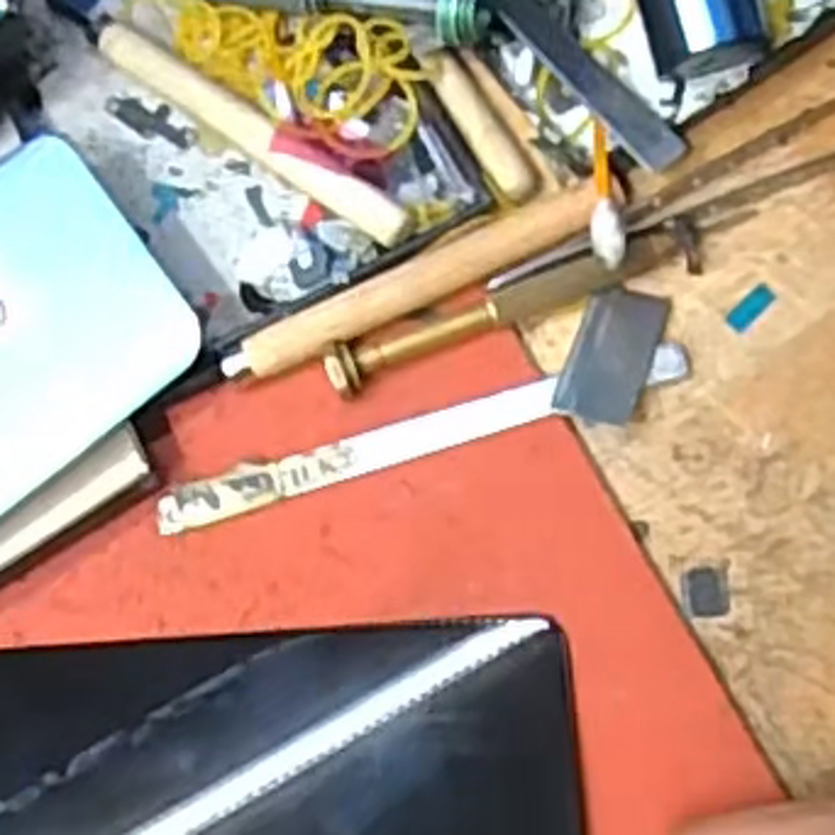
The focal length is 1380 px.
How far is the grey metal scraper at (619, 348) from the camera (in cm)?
33.3
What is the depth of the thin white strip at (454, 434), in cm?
32.9
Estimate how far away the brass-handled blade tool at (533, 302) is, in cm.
33.4
